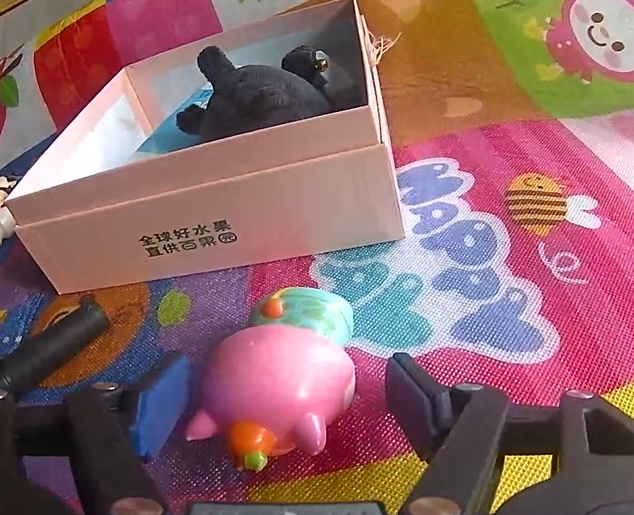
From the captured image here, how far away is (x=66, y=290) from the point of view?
26.9 cm

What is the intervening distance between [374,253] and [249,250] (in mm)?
59

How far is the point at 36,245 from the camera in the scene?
0.811 ft

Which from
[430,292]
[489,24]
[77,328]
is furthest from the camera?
[489,24]

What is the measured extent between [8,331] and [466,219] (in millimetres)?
262

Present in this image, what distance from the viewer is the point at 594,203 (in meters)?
0.220

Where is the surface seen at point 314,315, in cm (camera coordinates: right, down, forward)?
(-0.1, 1.8, 15.3)

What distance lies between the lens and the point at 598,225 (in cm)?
20.8

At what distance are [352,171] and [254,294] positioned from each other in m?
0.072

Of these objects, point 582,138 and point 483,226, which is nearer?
point 483,226

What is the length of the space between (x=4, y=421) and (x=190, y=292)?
17.1 cm

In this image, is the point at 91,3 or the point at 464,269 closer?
the point at 464,269

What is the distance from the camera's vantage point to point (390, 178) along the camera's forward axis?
0.691 feet

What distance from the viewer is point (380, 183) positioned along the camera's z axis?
0.698 ft

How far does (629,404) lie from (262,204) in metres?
0.168

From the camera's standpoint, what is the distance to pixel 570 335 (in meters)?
0.165

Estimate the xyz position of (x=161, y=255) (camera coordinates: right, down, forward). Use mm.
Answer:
(-78, -1, 245)

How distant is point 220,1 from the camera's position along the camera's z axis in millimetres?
397

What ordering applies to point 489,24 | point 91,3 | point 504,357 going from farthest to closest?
point 91,3 → point 489,24 → point 504,357

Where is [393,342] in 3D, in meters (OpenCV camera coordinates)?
(0.029, 0.032, 0.186)

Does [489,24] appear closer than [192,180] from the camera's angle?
No

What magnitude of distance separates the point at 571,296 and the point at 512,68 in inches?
9.01

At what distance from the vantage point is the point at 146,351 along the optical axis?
0.219 metres
